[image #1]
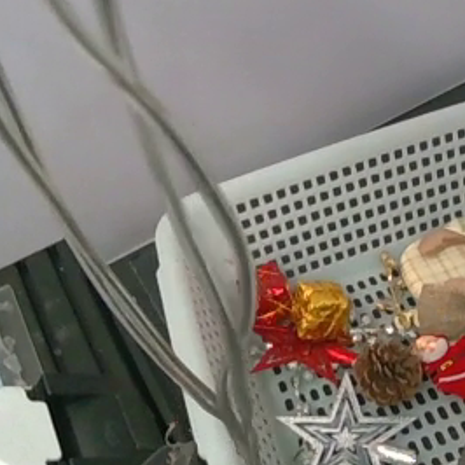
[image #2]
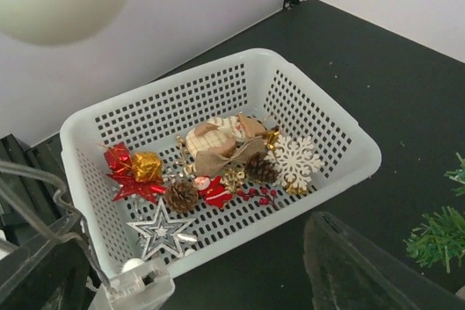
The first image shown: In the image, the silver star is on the right.
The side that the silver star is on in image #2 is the left.
